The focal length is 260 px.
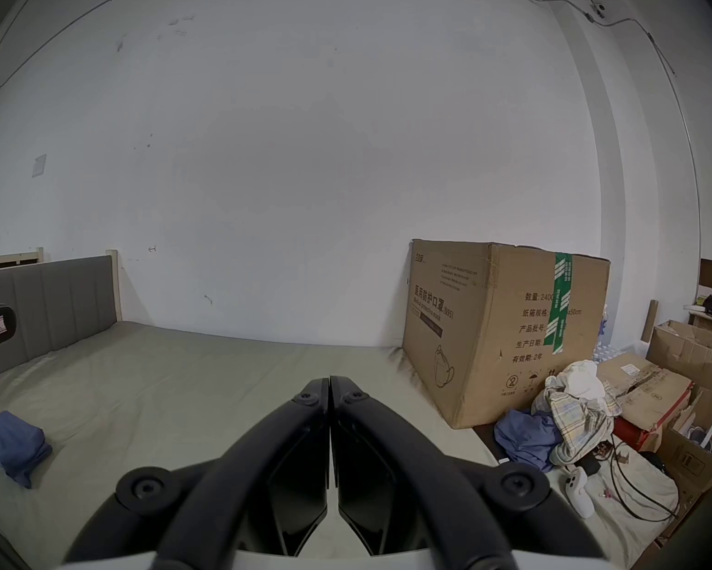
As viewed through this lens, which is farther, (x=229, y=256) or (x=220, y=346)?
(x=229, y=256)

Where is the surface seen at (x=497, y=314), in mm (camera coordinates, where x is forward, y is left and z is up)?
(571, -340, -75)

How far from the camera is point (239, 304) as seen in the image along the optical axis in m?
1.121

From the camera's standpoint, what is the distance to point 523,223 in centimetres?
119.7

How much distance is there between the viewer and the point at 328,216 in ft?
3.604

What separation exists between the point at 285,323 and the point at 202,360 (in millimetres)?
419

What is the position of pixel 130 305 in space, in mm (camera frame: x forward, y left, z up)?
(1054, 1207, -134)

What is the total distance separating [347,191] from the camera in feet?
3.565

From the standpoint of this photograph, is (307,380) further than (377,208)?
No

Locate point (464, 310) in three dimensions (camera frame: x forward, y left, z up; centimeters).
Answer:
(66.9, -29.2, -7.0)

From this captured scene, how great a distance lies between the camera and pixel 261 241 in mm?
1086

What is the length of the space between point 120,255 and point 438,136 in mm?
1753

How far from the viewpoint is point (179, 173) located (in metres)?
0.981

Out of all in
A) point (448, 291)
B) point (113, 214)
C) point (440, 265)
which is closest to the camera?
point (448, 291)

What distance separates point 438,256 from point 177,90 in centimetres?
151.5

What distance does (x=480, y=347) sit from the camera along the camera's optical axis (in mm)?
586

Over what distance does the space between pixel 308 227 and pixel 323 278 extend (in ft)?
0.760

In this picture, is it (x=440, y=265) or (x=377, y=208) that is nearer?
(x=440, y=265)

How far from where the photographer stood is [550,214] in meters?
1.208

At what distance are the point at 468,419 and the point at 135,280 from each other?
5.112 feet

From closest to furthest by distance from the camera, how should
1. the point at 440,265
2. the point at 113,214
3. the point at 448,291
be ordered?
1. the point at 448,291
2. the point at 440,265
3. the point at 113,214

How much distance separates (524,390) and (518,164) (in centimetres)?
114.2

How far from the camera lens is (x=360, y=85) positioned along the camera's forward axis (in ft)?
3.279
